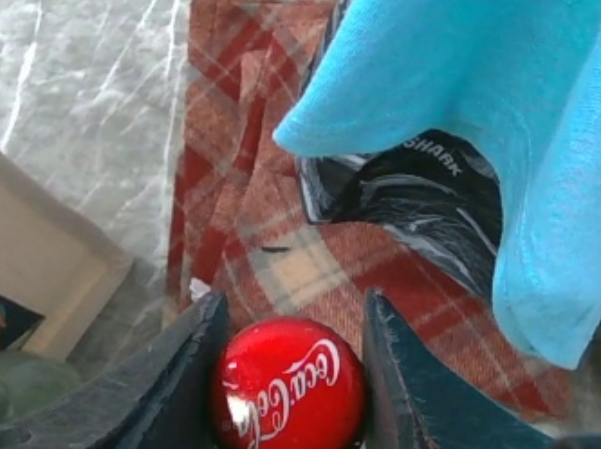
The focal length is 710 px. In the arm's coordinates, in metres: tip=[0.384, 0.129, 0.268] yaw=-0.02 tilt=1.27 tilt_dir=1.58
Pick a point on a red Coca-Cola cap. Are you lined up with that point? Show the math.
Red Coca-Cola cap: pixel (287, 390)
Spot straight below the gripper: (355, 435)
Gap right in the picture: about 0.003 m
Gap up in the picture: about -0.020 m (measured parallel to the ground, though from here the point appears above the landing spot)
Picture right, in the arm's axes = (cos(yaw), sin(yaw)) = (cos(-0.02), sin(-0.02)) = (1.000, -0.020)
Picture up, in the arm's axes = (-sin(yaw), cos(yaw)) = (0.020, 1.000)
Move = gap right * picture right + gap up * picture up = 0.003 * (1.000, -0.020) + (-0.020) * (0.020, 1.000) = (0.003, -0.020) m
New position = tip + move = (0.384, 0.129) + (0.003, -0.020) = (0.387, 0.109) m
Length of the move = sqrt(0.003^2 + (-0.020)^2) = 0.02022 m
Lined up (within 0.02 m)? 0.02022 >= 0.02, so no
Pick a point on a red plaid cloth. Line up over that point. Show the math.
Red plaid cloth: pixel (242, 237)
Spot straight below the gripper: (355, 435)
Gap right in the picture: about -0.057 m
Gap up in the picture: about 0.100 m
Picture right, in the arm's axes = (cos(yaw), sin(yaw)) = (cos(-0.02), sin(-0.02)) = (1.000, -0.020)
Picture up, in the arm's axes = (-sin(yaw), cos(yaw)) = (0.020, 1.000)
Move = gap right * picture right + gap up * picture up = -0.057 * (1.000, -0.020) + 0.100 * (0.020, 1.000) = (-0.055, 0.101) m
New position = tip + move = (0.384, 0.129) + (-0.055, 0.101) = (0.329, 0.230) m
Length of the move = sqrt((-0.055)^2 + 0.101^2) = 0.115 m
Lined up to begin with (within 0.02 m)? 0.115 >= 0.02, so no
